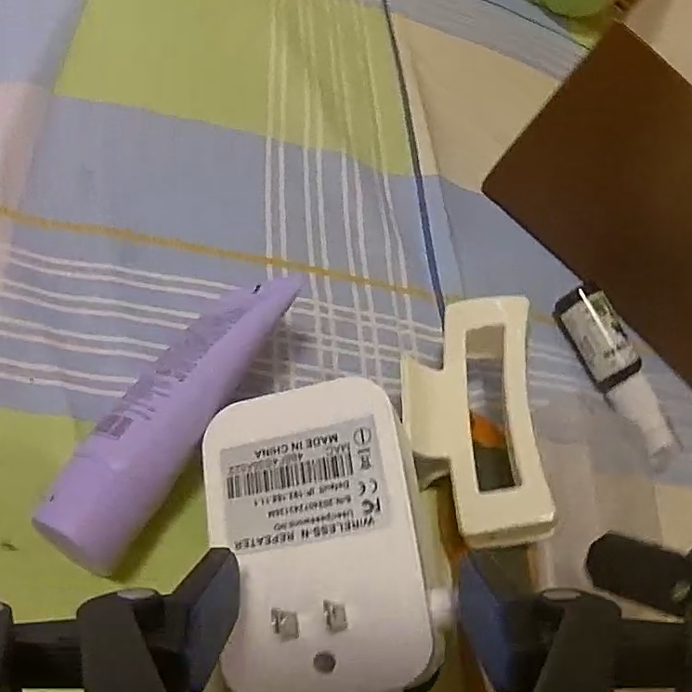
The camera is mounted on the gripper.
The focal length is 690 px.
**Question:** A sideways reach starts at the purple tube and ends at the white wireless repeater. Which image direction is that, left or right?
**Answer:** Right.

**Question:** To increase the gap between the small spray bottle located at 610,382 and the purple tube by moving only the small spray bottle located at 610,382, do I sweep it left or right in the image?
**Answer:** Right.

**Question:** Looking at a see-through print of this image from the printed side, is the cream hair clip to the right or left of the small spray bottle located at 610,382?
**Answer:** Left.

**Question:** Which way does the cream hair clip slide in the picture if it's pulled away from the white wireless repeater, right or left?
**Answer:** Right.

